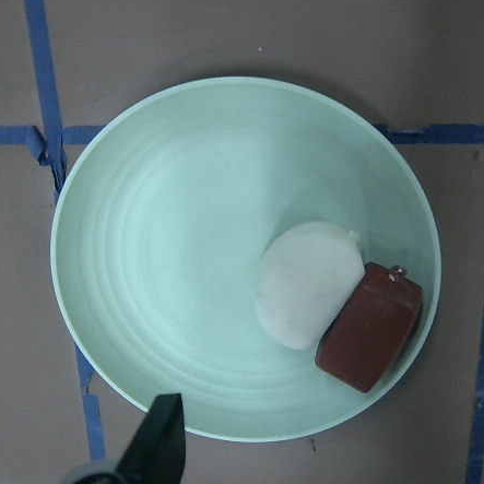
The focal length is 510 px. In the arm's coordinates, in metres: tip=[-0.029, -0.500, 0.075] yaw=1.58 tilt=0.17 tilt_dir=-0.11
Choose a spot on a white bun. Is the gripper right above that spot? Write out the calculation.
White bun: pixel (304, 282)
Where the gripper would land: (325, 285)
Gap right in the picture ≈ -0.011 m
Gap up in the picture ≈ 0.001 m
Picture right, in the arm's axes = (cos(yaw), sin(yaw)) = (cos(1.58), sin(1.58)) = (-0.009, 1.000)
Picture up, in the arm's axes = (-sin(yaw), cos(yaw)) = (-1.000, -0.009)
Move = gap right × picture right + gap up × picture up = -0.011 × (-0.009, 1.000) + 0.001 × (-1.000, -0.009) = (-0.001, -0.011) m
Target = tip + move = (-0.029, -0.500) + (-0.001, -0.011) = (-0.030, -0.511) m
Length of the move = √((-0.001)² + (-0.011)²) = 0.011 m
Lined up (within 0.02 m)? 0.011 < 0.02, so yes
